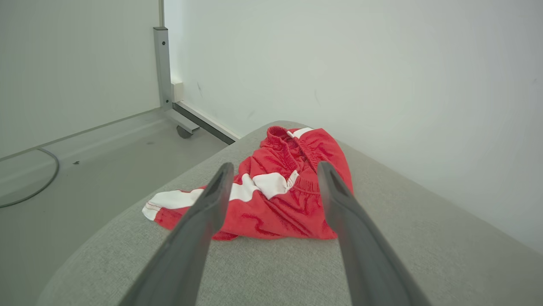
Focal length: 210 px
1. Estimate depth: the spot at (x=45, y=11).
Roughly 0.47 metres.
2. Looking at this photo, would you say the spot at (x=346, y=232) is nearer to the camera than the spot at (x=334, y=158)? Reply YES or NO.
YES.
3. Based on this photo, what's the distance between the spot at (x=240, y=126) and the spot at (x=45, y=11)?
Roughly 0.58 metres.
